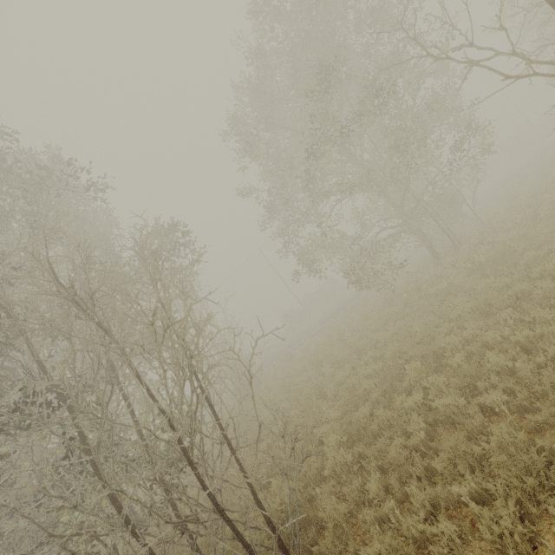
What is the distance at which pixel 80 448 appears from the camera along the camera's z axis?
19.0 ft

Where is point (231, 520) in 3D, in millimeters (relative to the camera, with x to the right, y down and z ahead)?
(-767, 4023, 4590)

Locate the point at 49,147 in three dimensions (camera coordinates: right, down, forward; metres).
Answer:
(-10.86, -6.19, 13.24)

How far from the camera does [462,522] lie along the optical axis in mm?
3518

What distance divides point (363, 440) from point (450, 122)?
17.0 metres

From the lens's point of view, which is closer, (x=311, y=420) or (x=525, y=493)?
(x=525, y=493)

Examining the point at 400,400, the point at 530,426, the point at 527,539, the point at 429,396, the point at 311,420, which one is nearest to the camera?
the point at 527,539

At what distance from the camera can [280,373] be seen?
18.1 metres

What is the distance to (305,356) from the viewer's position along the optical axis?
58.5ft

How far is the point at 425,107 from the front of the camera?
617 inches

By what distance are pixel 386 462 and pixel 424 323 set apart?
6076 mm

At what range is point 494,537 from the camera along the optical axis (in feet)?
10.8

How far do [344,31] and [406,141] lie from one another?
581cm

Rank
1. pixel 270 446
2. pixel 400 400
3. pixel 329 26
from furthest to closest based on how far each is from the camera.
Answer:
pixel 329 26 → pixel 270 446 → pixel 400 400

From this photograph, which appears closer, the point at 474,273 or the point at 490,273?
the point at 490,273

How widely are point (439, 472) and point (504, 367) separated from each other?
2.52m

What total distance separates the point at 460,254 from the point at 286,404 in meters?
11.3

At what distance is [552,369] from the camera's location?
4.67 metres

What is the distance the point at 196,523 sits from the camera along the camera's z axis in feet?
14.1

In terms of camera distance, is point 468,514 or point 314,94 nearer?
point 468,514

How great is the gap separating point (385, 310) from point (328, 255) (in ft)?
14.6

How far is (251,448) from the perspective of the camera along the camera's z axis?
966 centimetres

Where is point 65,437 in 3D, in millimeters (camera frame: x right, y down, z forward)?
(-4020, 3034, 5262)
